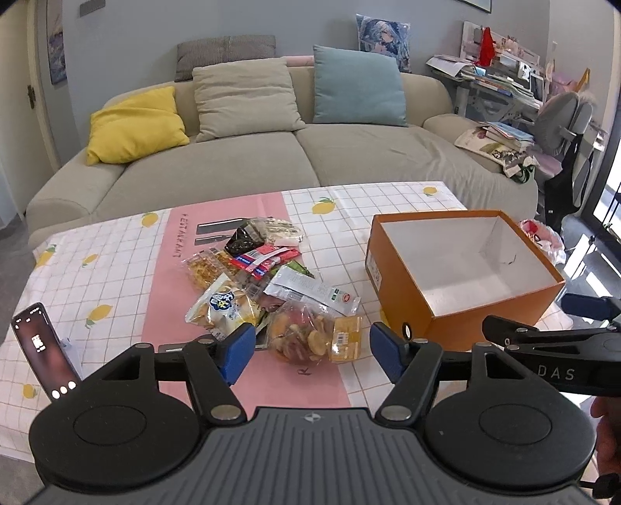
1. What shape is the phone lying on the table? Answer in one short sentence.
The phone is a flat rectangle with rounded corners.
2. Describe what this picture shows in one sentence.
A robot gripper faces a table holding a pile of packaged snacks, an open box and a phone, with a cushioned sofa and a cluttered desk behind it.
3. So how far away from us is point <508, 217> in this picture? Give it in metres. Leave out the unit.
0.464
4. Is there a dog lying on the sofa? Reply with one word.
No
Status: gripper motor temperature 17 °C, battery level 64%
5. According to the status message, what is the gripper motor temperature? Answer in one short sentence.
The gripper motor temperature is 17 °C.
